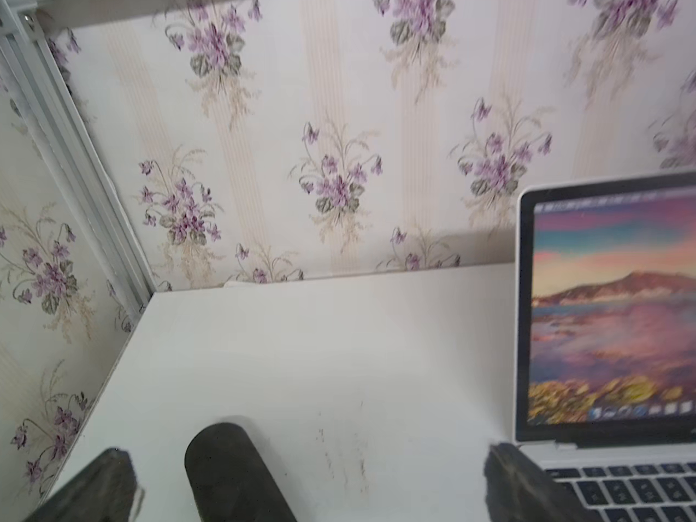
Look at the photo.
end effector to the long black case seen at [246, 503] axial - 4.3 inches
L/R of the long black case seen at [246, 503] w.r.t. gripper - left
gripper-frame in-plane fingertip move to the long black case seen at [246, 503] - left: 1.9 inches, down: 7.9 inches
